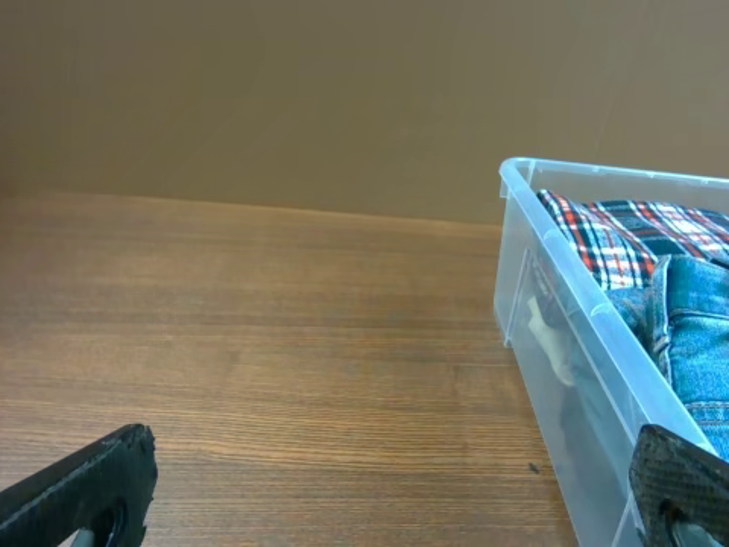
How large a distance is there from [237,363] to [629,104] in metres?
0.501

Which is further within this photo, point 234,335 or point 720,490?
point 234,335

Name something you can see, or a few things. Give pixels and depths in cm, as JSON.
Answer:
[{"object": "brown wall", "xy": [216, 91], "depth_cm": 55.3}]

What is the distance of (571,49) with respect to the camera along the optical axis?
1.671 feet

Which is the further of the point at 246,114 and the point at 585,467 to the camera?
the point at 246,114

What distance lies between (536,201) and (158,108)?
44.3 cm

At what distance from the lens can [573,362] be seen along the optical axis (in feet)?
0.858

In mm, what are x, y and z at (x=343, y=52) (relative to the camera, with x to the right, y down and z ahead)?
(-21, -235, 525)

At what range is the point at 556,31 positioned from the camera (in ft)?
1.644

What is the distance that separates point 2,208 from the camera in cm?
56.6

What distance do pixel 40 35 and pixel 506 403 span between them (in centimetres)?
58.6

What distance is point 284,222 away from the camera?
0.585 metres

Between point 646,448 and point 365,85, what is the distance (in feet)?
1.693

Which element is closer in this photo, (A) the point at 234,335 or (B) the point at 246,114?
(A) the point at 234,335

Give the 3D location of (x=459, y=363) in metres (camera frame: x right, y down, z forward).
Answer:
(0.075, 0.071, 0.384)

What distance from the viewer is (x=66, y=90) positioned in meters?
0.560

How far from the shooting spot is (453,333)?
417 millimetres

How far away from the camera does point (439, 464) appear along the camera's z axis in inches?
11.84
